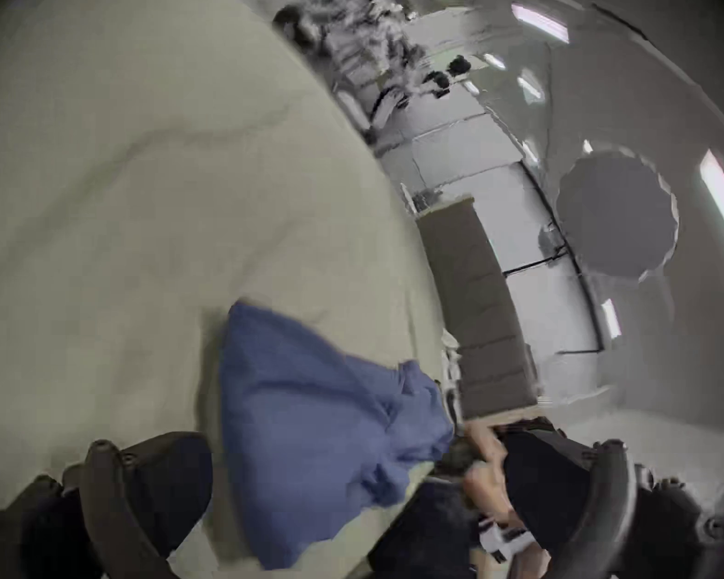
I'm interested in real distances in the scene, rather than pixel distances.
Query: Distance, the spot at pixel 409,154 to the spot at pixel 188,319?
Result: Roughly 137.4 inches
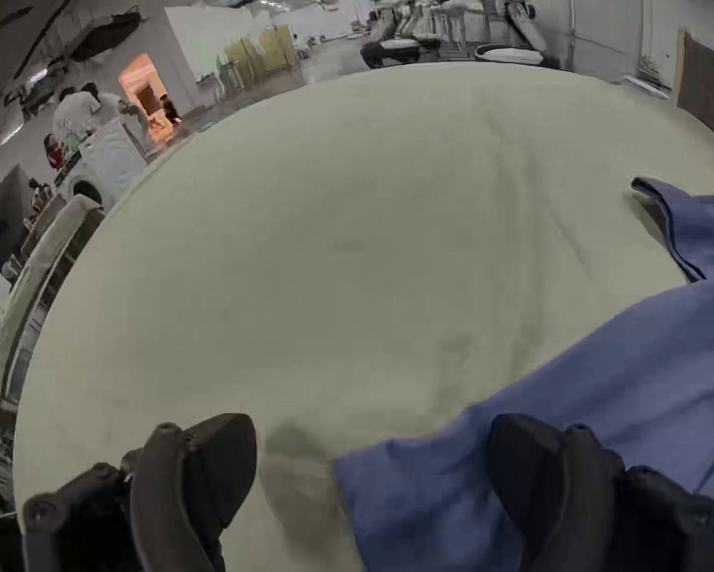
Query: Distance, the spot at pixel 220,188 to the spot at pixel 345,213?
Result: Roughly 7.7 inches
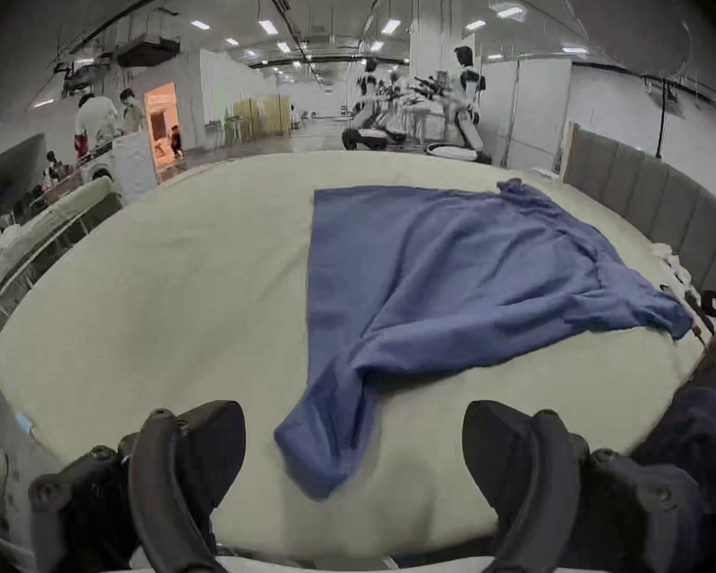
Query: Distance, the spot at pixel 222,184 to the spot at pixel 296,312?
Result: Roughly 22.8 inches
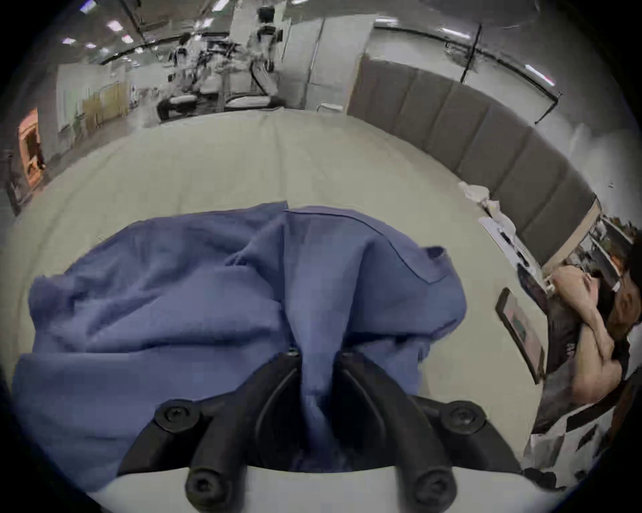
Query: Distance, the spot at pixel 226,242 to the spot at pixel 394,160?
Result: Roughly 17.8 inches
